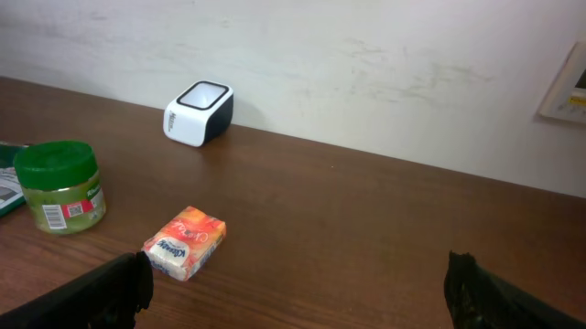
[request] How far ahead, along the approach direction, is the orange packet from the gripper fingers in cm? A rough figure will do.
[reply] Approximately 16 cm
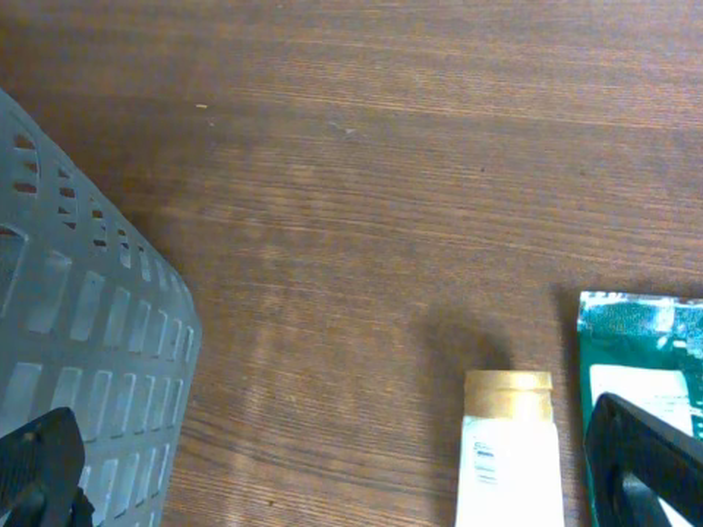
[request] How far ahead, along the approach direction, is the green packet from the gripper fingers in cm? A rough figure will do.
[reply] Approximately 16 cm
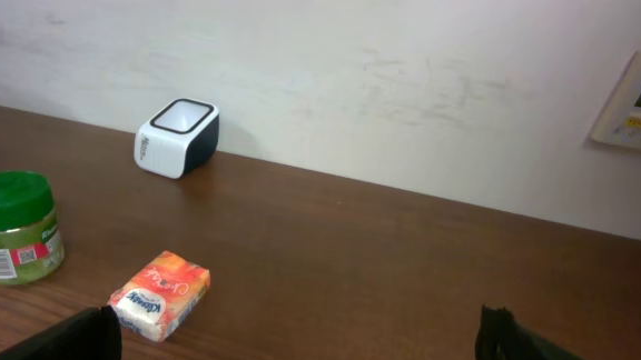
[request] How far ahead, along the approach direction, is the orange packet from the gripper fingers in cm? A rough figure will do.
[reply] Approximately 16 cm
